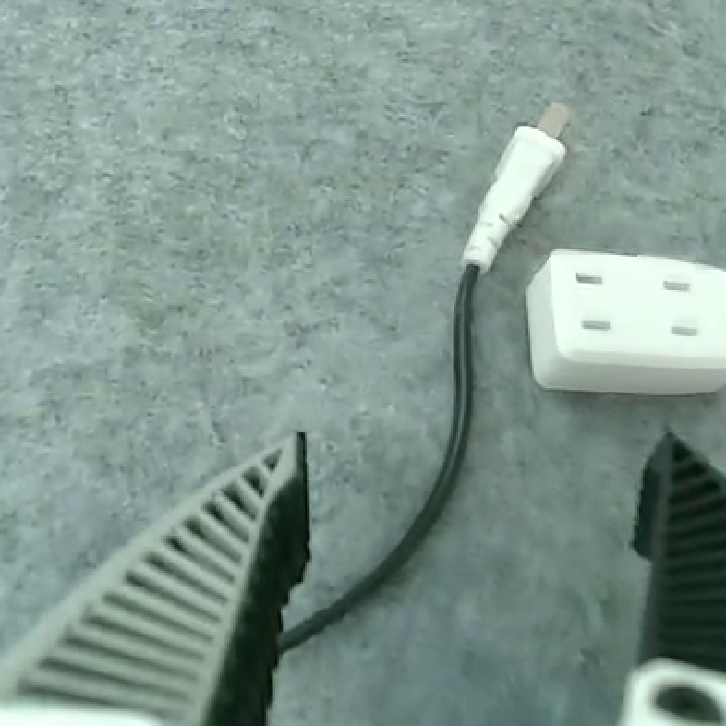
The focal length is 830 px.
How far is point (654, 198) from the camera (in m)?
0.223
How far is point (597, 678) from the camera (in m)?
0.171
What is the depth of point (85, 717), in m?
0.074
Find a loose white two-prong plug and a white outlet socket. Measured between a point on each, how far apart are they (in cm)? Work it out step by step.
Loose white two-prong plug: pixel (523, 170), depth ≈ 20.6 cm
White outlet socket: pixel (638, 320), depth ≈ 18.1 cm
Difference across the image ≈ 4.2 cm
Depth difference = 20.6 − 18.1 = 2.5 cm
Total distance = √(difference across the image² + depth difference²) = √(4.2² + 2.5²) = 4.9 cm
